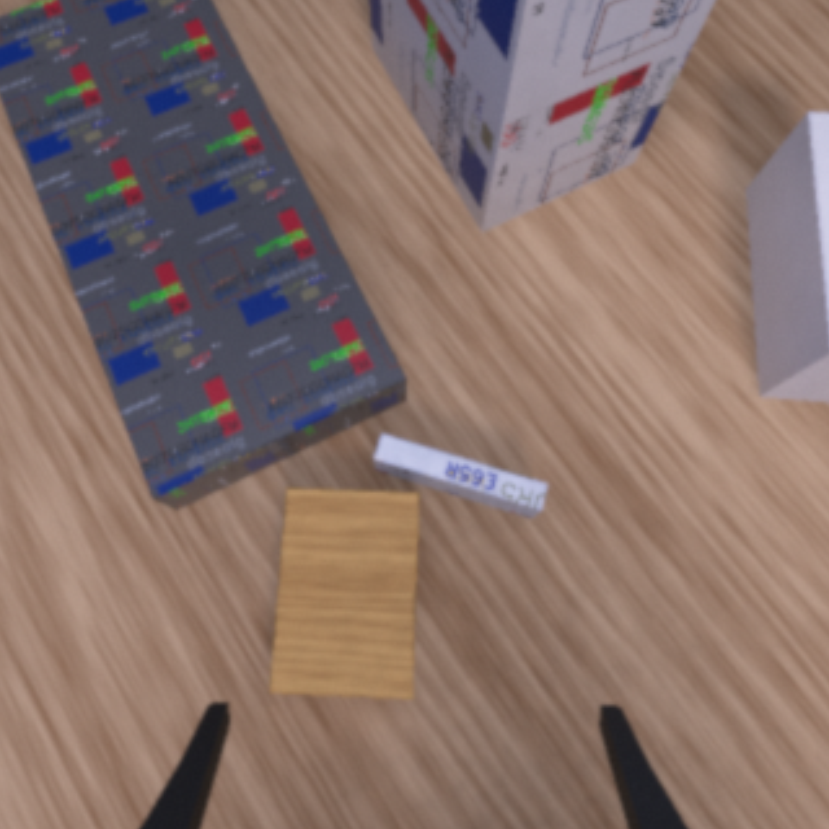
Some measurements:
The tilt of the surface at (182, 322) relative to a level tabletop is 0°.
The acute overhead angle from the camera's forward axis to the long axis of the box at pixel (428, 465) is 75°.
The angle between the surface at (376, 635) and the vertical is 90°.
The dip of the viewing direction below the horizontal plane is 76°.
